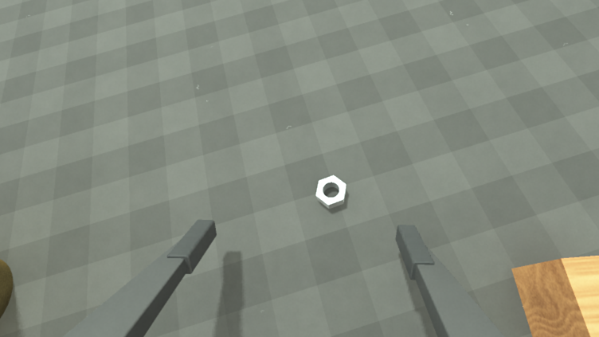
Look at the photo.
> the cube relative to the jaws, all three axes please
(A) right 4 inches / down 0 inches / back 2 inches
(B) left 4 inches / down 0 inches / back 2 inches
(A)
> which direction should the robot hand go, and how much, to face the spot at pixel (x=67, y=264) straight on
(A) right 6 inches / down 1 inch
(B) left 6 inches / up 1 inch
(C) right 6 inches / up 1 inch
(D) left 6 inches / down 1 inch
(D)
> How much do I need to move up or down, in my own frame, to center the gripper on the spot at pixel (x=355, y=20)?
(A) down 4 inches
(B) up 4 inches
(B)
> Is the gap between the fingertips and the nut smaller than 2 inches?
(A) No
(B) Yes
(B)
